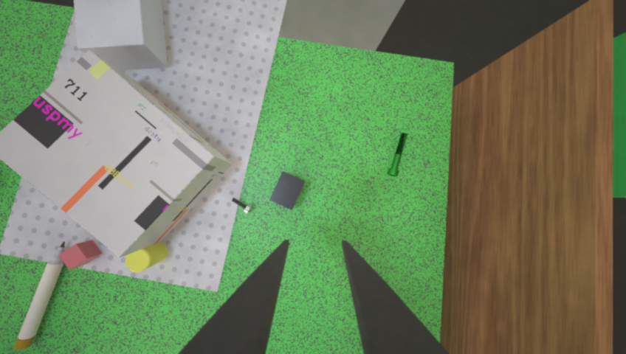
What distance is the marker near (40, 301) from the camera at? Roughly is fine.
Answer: ~28cm.
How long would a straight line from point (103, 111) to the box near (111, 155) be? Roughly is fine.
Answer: ~5cm.
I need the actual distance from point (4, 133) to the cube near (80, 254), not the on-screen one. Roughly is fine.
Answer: ~15cm.
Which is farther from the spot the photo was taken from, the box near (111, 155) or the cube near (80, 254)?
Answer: The cube.
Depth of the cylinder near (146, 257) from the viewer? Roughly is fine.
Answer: ~27cm.
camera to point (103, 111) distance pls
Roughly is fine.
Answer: ~24cm.
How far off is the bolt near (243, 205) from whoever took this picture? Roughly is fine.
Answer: ~31cm.
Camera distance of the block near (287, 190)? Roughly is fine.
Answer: ~28cm.
